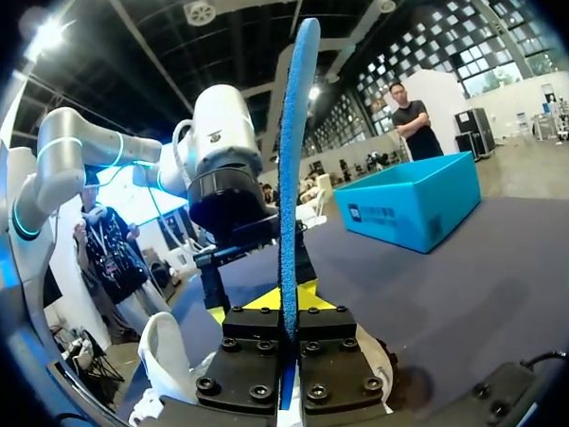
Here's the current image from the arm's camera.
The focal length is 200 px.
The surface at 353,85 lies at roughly 610.0 cm from the camera.
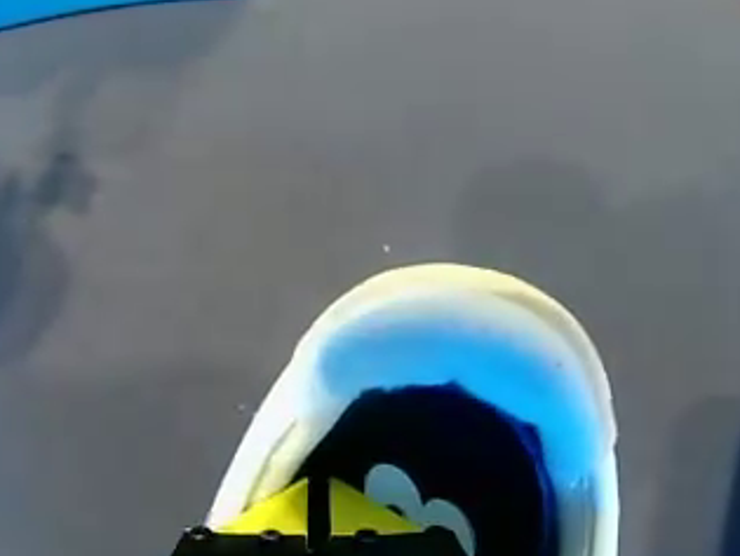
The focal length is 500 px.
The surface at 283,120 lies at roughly 23.2 cm from the camera.
